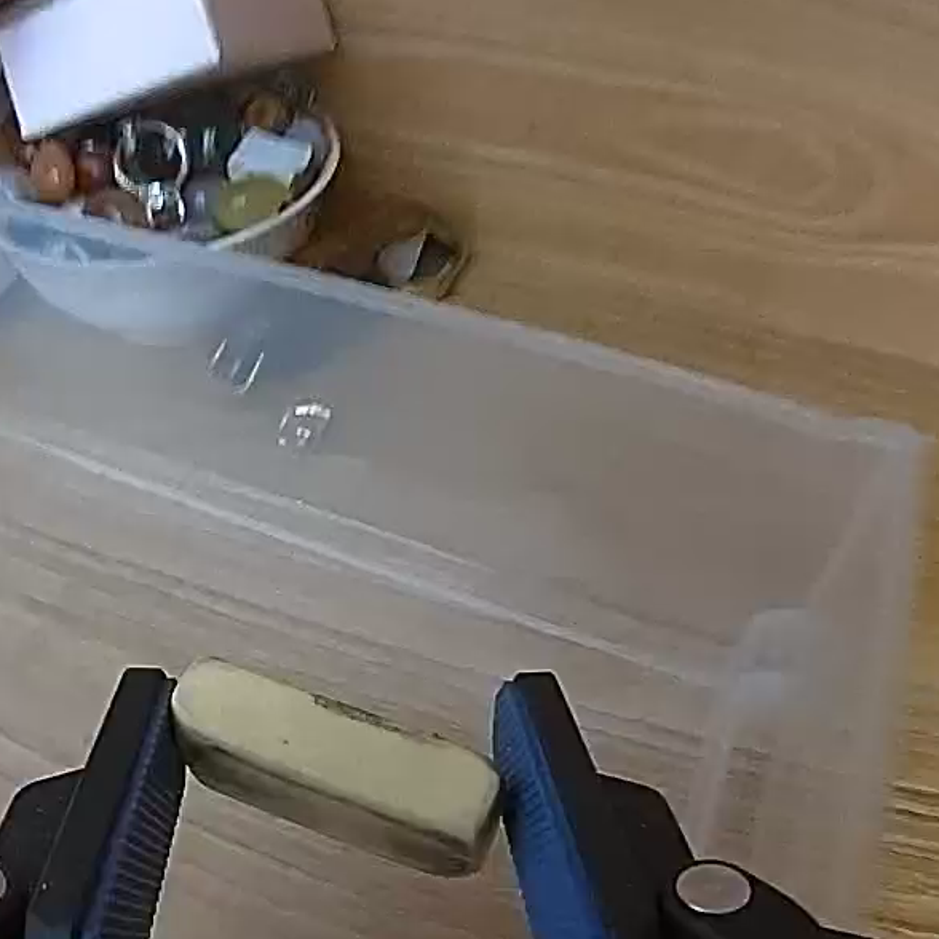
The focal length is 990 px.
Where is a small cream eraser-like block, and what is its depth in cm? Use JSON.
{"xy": [395, 792], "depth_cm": 10.4}
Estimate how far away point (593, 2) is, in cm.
25.6
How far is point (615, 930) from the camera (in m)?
0.07
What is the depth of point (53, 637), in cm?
23.3
